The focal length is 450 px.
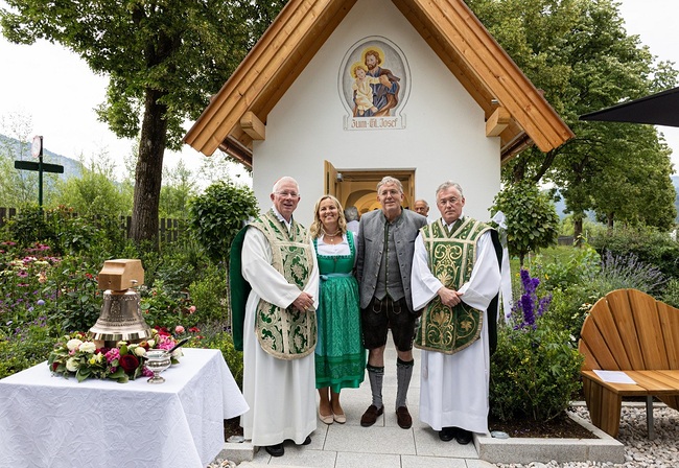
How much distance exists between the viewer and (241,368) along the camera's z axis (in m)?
4.07

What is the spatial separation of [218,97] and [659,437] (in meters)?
5.64

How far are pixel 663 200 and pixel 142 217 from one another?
19923mm

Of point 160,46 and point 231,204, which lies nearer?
point 231,204

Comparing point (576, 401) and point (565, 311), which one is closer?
point (576, 401)

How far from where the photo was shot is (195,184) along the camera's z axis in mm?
22156

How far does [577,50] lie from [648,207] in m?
7.01

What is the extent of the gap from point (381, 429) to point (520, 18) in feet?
51.1

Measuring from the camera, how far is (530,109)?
5277 millimetres

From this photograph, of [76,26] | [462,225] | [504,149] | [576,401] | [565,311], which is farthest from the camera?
[76,26]

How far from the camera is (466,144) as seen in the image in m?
6.18

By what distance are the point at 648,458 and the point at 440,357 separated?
169 cm

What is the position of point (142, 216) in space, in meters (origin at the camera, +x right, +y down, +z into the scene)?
(-4.51, -0.40, 10.26)

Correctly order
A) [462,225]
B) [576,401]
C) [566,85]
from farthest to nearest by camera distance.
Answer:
[566,85] > [576,401] > [462,225]

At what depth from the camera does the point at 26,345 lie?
4.04 m

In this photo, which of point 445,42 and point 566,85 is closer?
point 445,42

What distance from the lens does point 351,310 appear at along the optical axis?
3.56 metres

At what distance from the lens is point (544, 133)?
529 cm

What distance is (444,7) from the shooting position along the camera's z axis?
5375mm

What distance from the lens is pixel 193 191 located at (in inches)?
808

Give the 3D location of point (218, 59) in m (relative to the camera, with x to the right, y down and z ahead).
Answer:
(-2.51, -3.64, 9.31)

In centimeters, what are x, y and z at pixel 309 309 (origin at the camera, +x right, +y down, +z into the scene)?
(-22, 57, 334)

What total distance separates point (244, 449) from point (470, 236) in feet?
7.60
